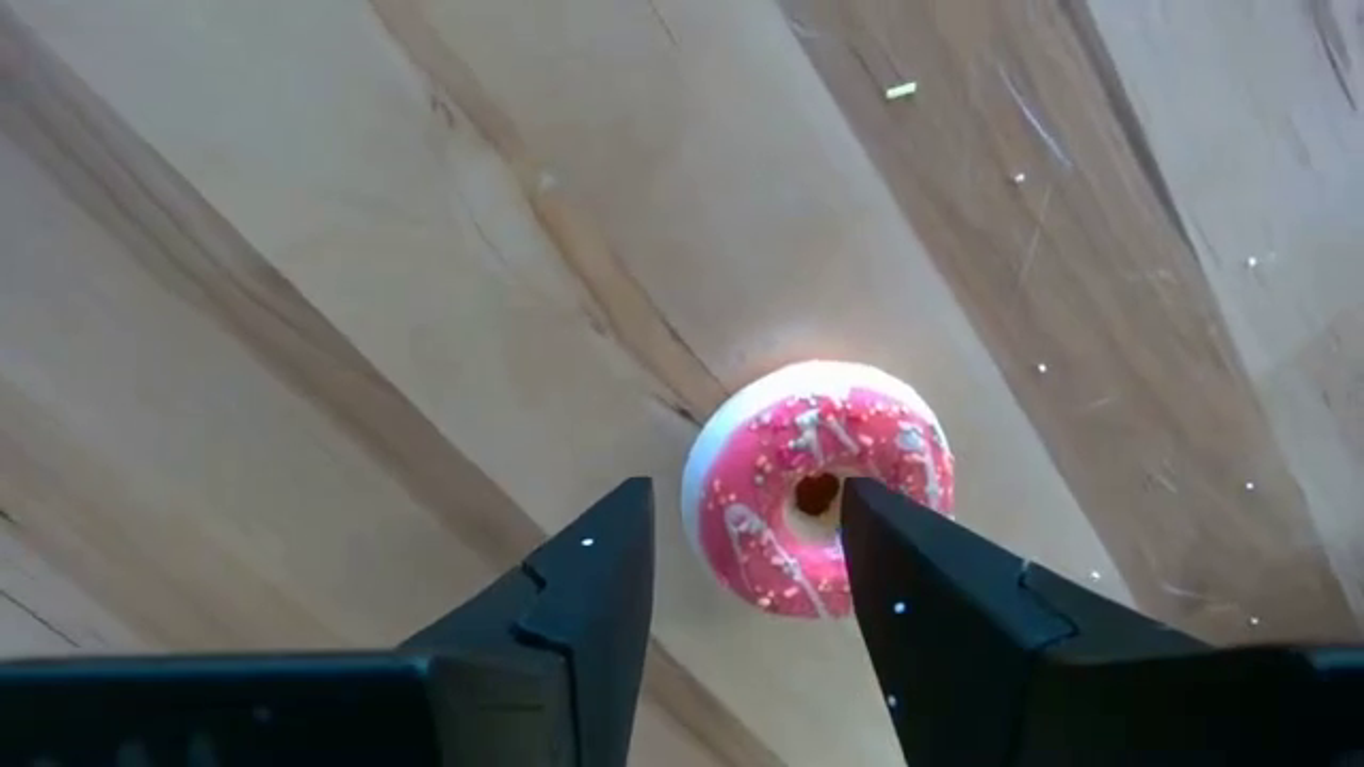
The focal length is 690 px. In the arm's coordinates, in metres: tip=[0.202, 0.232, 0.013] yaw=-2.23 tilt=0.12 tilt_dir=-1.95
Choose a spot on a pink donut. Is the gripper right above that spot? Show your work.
Pink donut: at (821, 418)
Going straight down, the gripper lands at: (752, 485)
Gap right in the image: about 0.010 m
Gap up in the image: about 0.012 m
Image right, in the arm's axes = (cos(yaw), sin(yaw)) = (cos(-2.23), sin(-2.23)) = (-0.612, -0.790)
Image up, in the arm's axes = (-sin(yaw), cos(yaw)) = (0.790, -0.612)
Move = gap right * image right + gap up * image up = 0.010 * (-0.612, -0.790) + 0.012 * (0.790, -0.612) = (0.003, -0.015) m
Target = tip + move = (0.202, 0.232) + (0.003, -0.015) = (0.205, 0.217) m
Length of the move = sqrt(0.003^2 + (-0.015)^2) = 0.015 m
Lined up (within 0.02 m)? 0.015 < 0.02, so yes
